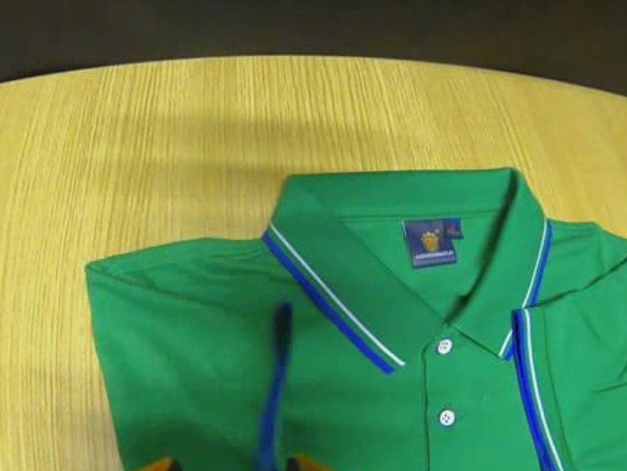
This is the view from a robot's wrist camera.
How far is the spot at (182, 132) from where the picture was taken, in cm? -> The estimated depth of the spot at (182, 132) from the camera is 27.4 cm.
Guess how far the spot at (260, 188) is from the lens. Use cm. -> The spot at (260, 188) lies at roughly 26.9 cm from the camera.
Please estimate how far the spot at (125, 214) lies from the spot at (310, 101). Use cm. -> The direct distance between the spot at (125, 214) and the spot at (310, 101) works out to 14.5 cm.
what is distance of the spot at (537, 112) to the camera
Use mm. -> The spot at (537, 112) appears at a camera distance of 330 mm.
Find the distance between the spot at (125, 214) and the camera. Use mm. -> The range from the camera to the spot at (125, 214) is 255 mm.
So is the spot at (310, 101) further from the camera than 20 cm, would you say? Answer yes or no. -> Yes
